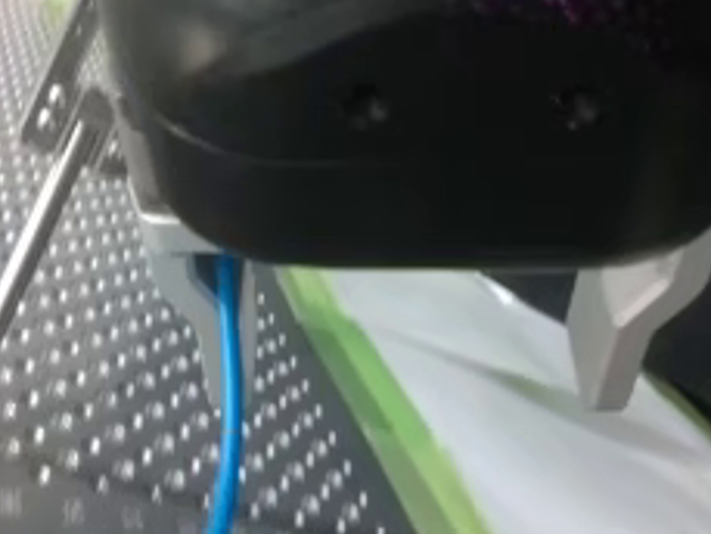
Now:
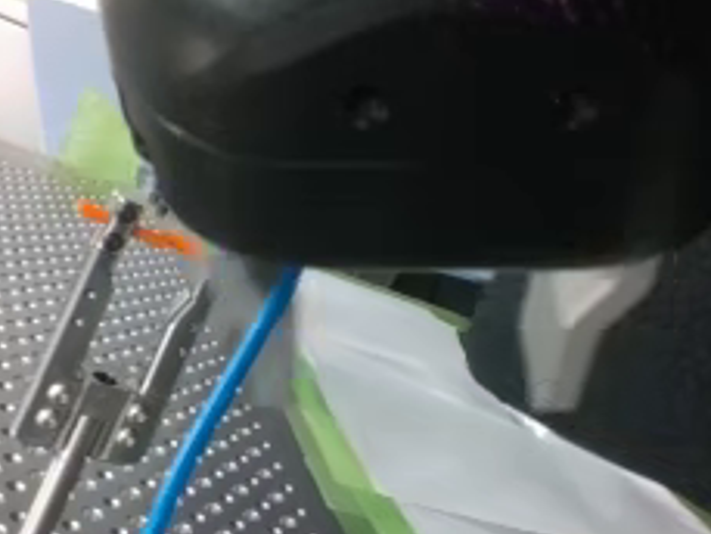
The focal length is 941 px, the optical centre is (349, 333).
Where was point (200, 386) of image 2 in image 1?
hidden
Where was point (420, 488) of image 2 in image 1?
[385, 318]
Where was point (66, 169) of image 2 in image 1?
[55, 6]
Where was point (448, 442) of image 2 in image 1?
[415, 289]
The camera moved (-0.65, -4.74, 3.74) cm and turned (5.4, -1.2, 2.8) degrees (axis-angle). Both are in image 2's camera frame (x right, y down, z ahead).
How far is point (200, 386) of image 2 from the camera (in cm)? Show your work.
Match in image 1: hidden, so can't triangulate
Estimated depth: about 54.4 cm
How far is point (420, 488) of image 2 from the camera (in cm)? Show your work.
Match in image 1: (385, 318)
Lens distortion: small
Without the rotation = (385, 318) rotated by (-5.4, 1.2, -2.8) degrees = (406, 405)
Shift in y = 405 - 488 = -83 px
Pixels from centre = 405 - 333 = 72 px
Depth = (focal length * move down - pixels from centre * move ahead) / shift = (941 * (-4.74) - 72 * 3.74) / (-83) = (-4460.34 - 269.28) / (-83) = -4729.62 / (-83) = 57.0 cm
